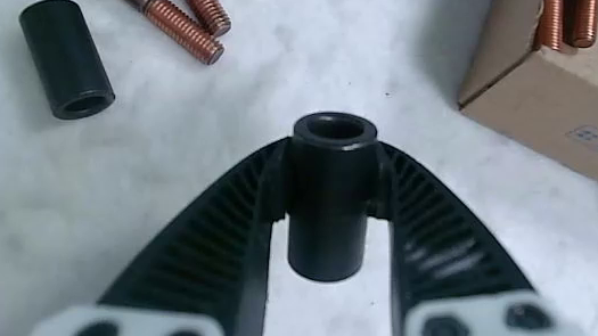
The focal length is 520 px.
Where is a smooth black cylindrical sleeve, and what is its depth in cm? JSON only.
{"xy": [73, 76], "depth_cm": 14.7}
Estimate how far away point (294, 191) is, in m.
0.119
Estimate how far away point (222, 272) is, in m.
0.089
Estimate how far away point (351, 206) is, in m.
0.116
